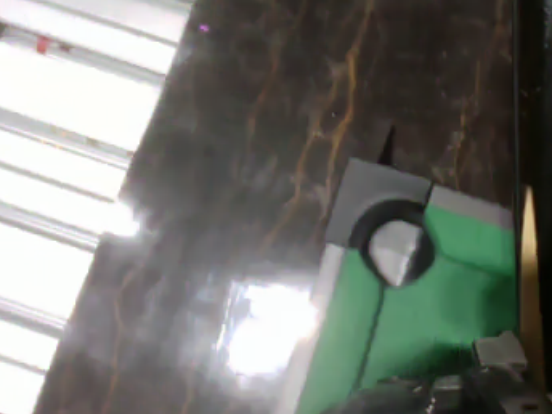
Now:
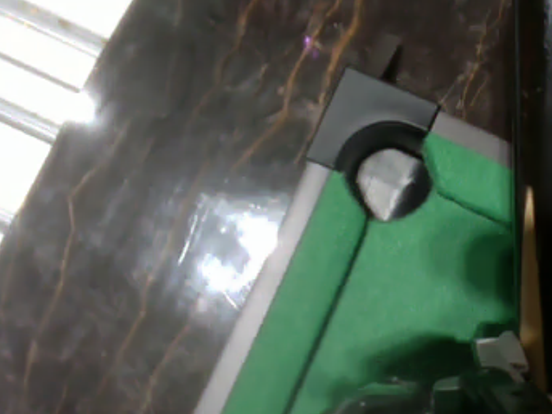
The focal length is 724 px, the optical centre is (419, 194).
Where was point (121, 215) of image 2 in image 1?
[161, 308]
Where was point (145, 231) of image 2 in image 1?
[184, 321]
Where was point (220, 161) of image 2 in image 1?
[245, 248]
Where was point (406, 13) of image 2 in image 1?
[395, 97]
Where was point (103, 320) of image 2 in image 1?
[155, 405]
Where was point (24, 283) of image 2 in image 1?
[81, 380]
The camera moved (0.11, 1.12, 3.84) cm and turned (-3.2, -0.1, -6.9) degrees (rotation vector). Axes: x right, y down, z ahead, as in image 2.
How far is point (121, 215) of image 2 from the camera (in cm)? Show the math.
In image 1: (161, 308)
Lens distortion: small
With the camera's turn undone = (161, 308) rotated by (3.2, 0.1, 6.9) degrees = (155, 235)
Parallax in x = 155 - 121 = 34 px
Pixels from centre = 155 - 419 = -264 px
Depth = (focal length * move right - pixels from centre * move ahead) / parallax = (724 * 0.11 - (-264) * 3.84) / 34 = (79.64 - (-1013.76)) / 34 = 1093.4 / 34 = 32.2 cm
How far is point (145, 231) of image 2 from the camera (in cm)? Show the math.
In image 1: (184, 321)
Lens distortion: small
With the camera's turn undone = (184, 321) rotated by (3.2, 0.1, 6.9) degrees = (176, 251)
Parallax in x = 176 - 145 = 31 px
Pixels from centre = 176 - 419 = -243 px
Depth = (focal length * move right - pixels from centre * move ahead) / parallax = (724 * 0.11 - (-243) * 3.84) / 31 = (79.64 - (-933.12)) / 31 = 1012.76 / 31 = 32.7 cm
